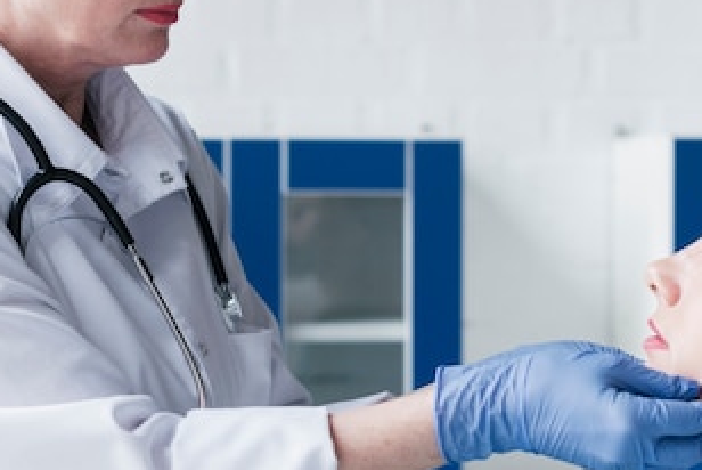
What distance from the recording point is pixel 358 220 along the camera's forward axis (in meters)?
2.74

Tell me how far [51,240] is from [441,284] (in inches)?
50.9

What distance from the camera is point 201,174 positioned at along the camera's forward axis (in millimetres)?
1737

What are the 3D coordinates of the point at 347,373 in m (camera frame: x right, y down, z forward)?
(-0.01, 0.23, 2.77)

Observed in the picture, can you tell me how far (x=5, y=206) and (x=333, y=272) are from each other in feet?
4.56

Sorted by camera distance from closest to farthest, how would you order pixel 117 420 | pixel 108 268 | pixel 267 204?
pixel 117 420, pixel 108 268, pixel 267 204

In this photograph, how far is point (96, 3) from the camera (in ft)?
4.74

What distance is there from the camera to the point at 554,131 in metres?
3.03

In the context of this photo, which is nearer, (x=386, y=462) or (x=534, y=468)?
(x=386, y=462)

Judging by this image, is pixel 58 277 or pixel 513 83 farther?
pixel 513 83

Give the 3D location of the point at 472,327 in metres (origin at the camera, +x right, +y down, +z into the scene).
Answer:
(0.22, 0.17, 3.03)

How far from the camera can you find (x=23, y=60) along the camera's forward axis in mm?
1511

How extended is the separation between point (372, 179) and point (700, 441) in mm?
1364

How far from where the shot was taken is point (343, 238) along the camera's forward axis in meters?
2.75

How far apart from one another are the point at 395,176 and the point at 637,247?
0.49m

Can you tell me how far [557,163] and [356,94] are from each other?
1.27ft

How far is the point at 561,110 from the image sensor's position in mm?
3030

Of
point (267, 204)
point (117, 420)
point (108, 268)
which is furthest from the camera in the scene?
point (267, 204)

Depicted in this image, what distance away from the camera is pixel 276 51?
117 inches

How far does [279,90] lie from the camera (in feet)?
9.77

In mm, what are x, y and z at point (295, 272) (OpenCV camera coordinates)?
(-91, 62, 2744)

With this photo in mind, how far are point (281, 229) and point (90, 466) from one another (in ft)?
4.54

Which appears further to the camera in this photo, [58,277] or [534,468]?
[534,468]
